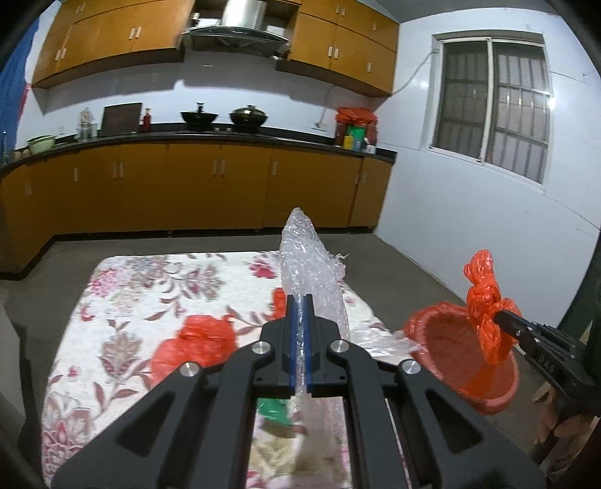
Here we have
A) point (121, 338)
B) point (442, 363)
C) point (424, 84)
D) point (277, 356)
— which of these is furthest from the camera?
point (424, 84)

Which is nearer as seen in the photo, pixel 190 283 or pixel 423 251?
pixel 190 283

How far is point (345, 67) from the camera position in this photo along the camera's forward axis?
1.57m

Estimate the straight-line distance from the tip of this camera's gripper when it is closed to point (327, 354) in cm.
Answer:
5.6

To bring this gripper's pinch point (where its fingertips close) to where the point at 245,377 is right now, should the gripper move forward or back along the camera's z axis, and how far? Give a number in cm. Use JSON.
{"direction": "back", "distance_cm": 6.8}

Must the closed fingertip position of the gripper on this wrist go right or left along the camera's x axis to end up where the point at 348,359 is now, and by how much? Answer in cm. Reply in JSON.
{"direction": "right", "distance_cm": 1.7}

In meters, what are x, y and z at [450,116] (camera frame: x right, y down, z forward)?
(1.356, -1.149, 1.486)

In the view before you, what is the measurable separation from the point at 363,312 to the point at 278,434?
27.3cm

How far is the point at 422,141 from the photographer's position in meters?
1.66

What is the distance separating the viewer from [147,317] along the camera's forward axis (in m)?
0.30

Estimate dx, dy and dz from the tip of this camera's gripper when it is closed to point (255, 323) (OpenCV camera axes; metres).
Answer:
(-0.069, 0.088, 0.216)

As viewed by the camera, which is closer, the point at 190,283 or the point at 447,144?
the point at 190,283

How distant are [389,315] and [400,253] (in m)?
0.95

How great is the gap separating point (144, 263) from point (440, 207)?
187.3 cm

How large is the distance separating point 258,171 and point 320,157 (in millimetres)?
500

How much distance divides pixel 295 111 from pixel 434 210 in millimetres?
1553

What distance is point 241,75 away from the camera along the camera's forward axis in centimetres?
162.7

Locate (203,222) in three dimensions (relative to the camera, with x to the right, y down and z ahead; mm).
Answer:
(-710, -174, 1600)

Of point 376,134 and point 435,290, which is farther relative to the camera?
point 376,134

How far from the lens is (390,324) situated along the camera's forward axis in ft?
3.63

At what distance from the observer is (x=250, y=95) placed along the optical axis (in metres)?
1.75

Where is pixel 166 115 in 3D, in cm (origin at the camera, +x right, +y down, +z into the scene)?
(-115.9, -114.0, 153.7)

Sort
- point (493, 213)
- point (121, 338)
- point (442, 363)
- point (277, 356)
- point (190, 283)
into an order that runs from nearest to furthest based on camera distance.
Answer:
1. point (277, 356)
2. point (121, 338)
3. point (190, 283)
4. point (442, 363)
5. point (493, 213)

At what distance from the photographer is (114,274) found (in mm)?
364

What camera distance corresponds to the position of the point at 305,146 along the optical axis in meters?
1.63

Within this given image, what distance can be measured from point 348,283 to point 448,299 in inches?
30.78

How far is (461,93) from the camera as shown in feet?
4.28
